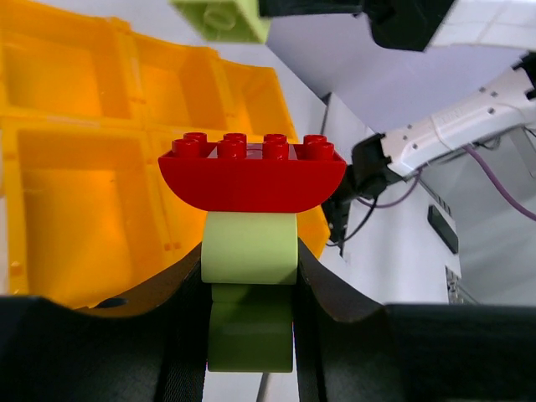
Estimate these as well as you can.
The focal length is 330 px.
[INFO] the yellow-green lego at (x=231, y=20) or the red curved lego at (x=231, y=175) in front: red curved lego
